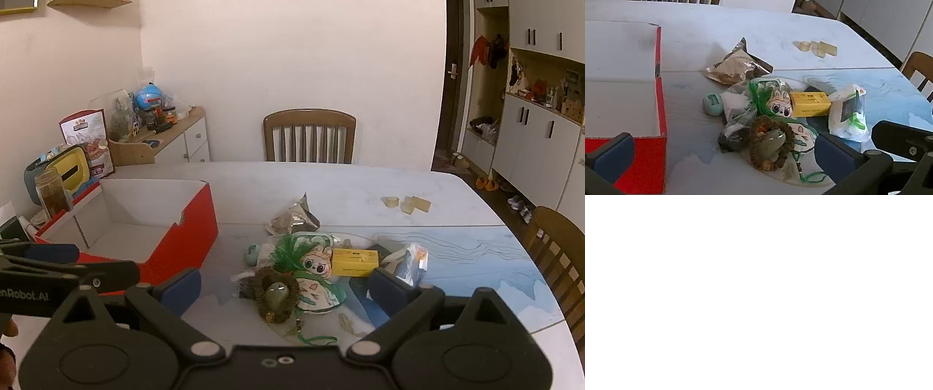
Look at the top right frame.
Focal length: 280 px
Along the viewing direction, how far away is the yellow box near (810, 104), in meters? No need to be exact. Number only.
0.45
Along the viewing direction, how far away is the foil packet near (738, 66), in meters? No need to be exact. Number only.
0.48
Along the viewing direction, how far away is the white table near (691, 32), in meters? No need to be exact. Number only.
0.62
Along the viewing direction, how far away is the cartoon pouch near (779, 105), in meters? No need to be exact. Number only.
0.43
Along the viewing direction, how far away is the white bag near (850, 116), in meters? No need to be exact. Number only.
0.42
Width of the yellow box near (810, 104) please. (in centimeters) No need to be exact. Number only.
4
